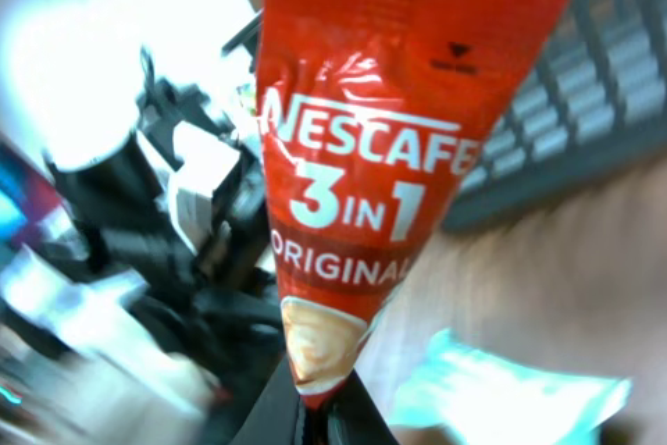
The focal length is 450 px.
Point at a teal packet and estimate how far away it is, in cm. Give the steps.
Pixel: (509, 406)
Edge pixels: (410, 377), (597, 429)
Size in the image = sqrt((597 - 410)^2 + (429 - 377)^2) = 194 px
Actual size ≈ 10.9 cm
Distance from the camera = focal length * actual size / size in the image = 450 * 10.9 / 194 = 25.3 cm
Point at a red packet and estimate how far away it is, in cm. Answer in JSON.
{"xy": [400, 45], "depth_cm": 5.9}
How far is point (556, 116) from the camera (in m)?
0.366
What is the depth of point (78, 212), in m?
0.355
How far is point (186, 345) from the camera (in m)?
0.399
